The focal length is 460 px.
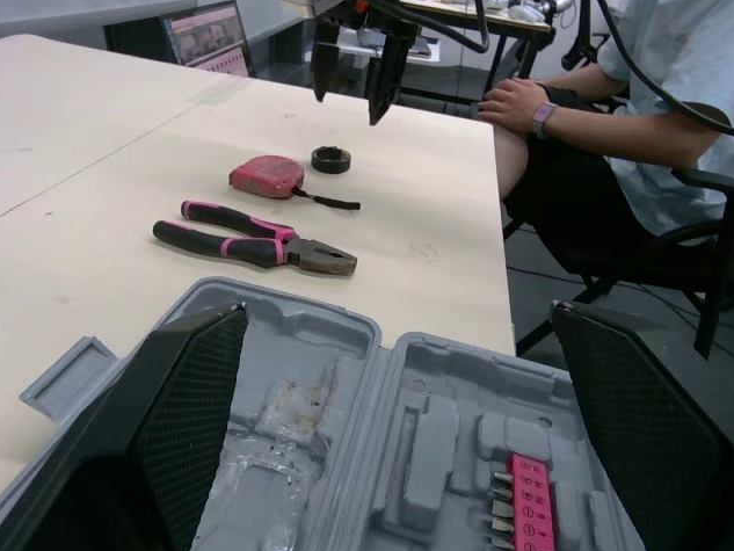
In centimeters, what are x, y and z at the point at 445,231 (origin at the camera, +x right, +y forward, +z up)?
(7.0, 41.4, 3.9)

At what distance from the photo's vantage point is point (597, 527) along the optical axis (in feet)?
0.628

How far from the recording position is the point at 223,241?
331 mm

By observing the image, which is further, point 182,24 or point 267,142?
point 182,24

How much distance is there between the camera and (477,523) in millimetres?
191

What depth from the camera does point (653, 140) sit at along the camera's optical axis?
78.7 cm

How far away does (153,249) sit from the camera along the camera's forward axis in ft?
1.106

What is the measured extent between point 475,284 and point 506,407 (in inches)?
4.96

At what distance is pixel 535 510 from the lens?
19.0cm

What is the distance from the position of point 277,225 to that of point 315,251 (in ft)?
0.135

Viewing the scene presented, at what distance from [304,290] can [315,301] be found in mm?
50

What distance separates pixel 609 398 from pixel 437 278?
27.4 centimetres

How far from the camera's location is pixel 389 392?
23.0cm

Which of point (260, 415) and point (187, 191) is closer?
point (260, 415)

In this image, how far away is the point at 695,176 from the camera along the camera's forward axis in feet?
2.703

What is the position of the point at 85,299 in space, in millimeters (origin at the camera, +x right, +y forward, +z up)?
(-178, 287, -15)

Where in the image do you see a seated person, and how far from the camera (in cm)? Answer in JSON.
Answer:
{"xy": [644, 138], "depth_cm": 79.1}

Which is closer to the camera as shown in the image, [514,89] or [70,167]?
[70,167]
